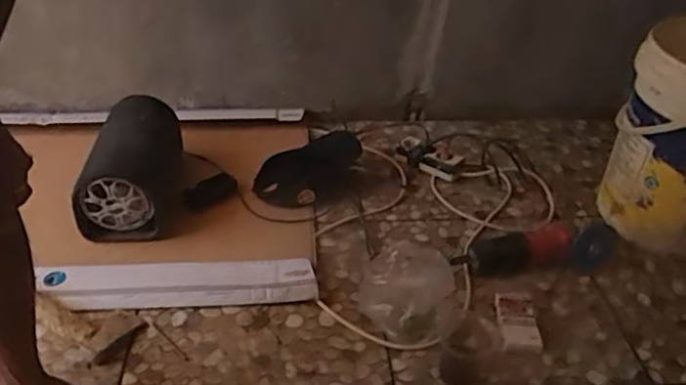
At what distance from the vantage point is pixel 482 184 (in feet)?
4.253

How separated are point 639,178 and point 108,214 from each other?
0.982 m

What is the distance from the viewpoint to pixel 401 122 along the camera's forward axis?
1474mm

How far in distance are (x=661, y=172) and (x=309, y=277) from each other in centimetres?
66.7

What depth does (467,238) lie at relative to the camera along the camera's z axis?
1.133 meters

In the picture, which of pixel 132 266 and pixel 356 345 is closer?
pixel 356 345

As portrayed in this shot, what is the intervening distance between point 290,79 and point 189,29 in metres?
0.251

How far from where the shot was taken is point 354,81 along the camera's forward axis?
138.3 cm

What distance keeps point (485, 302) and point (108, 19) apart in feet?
3.275

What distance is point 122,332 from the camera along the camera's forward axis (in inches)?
36.40

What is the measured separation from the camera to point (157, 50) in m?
1.351

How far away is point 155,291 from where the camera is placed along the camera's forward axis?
3.289 feet

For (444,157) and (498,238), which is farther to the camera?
(444,157)

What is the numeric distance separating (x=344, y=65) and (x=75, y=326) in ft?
2.568

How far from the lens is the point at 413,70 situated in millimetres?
1410

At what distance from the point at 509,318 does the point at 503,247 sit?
188 millimetres

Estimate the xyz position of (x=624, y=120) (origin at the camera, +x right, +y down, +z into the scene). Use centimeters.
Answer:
(54.4, -13.9, 114.7)

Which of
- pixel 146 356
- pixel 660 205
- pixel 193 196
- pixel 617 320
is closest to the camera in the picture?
pixel 146 356

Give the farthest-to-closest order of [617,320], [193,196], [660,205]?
1. [193,196]
2. [660,205]
3. [617,320]

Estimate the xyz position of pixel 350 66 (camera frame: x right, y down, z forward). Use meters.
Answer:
(0.017, -0.287, 1.359)

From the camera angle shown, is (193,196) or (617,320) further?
(193,196)

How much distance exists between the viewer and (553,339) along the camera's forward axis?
98.1 cm

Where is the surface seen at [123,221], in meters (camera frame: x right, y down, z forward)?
(-0.394, 0.052, 1.067)
